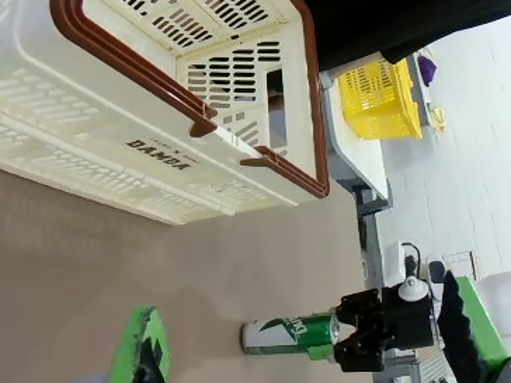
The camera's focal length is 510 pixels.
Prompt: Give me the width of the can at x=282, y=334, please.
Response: About 5.0 centimetres.

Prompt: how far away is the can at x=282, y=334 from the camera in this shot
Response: Depth: 69.3 centimetres.

